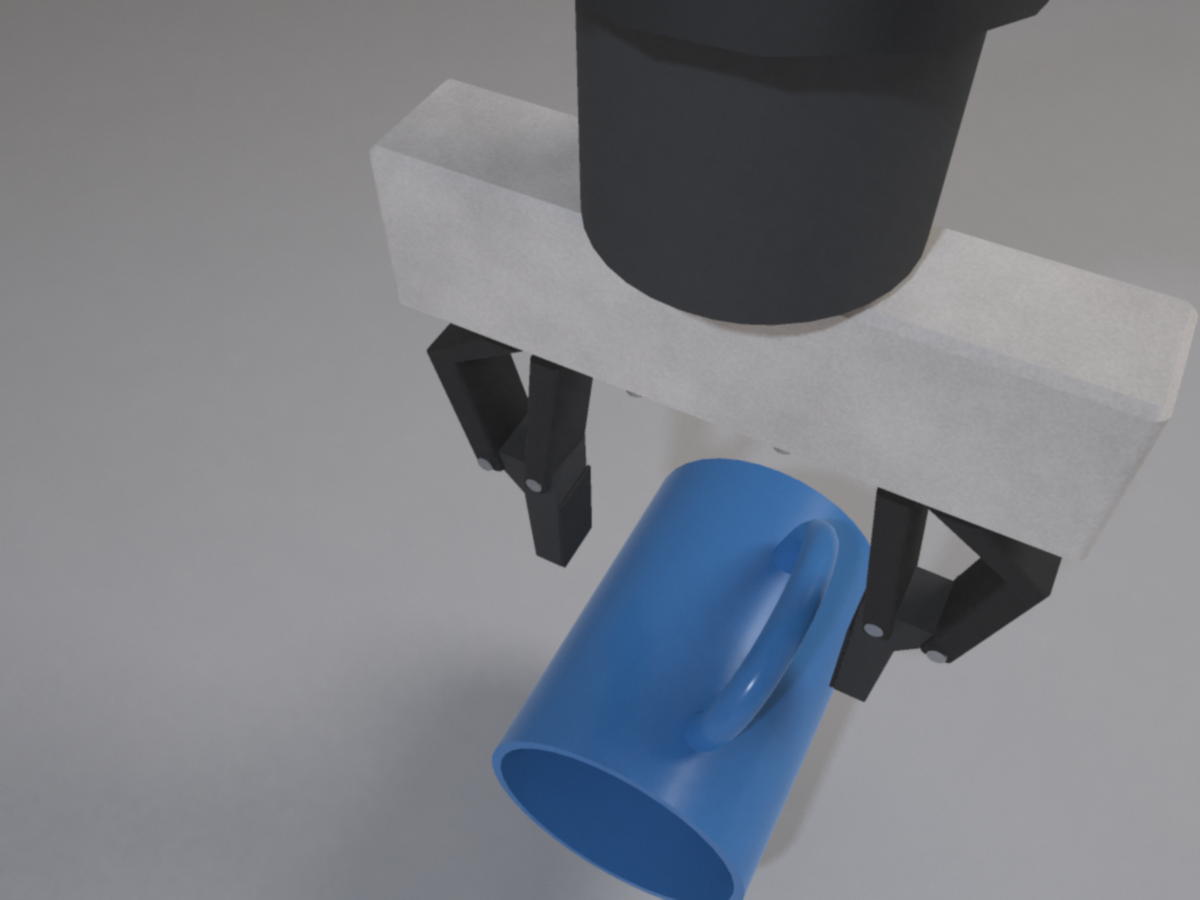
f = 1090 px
The mug at (675, 666) closer than the spot at pixel (256, 231)? Write 1 for yes and 0 for no.
1
The spot at pixel (910, 261) — depth? I need it in meters. A rough figure will do.
0.18 meters
How far back from the lens is the spot at pixel (623, 669)? I need it in meters. A rough figure will do.
0.30 meters
Q: distance between the spot at pixel (854, 559) and the spot at pixel (256, 231)? I need it in meters. A rough figure will do.
0.57 meters
checking depth order, the spot at pixel (421, 49) or the spot at pixel (854, 559) nearer the camera?
the spot at pixel (854, 559)
Distance from camera to the spot at pixel (928, 290): does it exceed 0.42 meters? Write 1 for yes and 0 for no.
0
Guess how far the spot at pixel (988, 485) is from the lens. I need it in meters. A rough figure will do.
0.20 meters
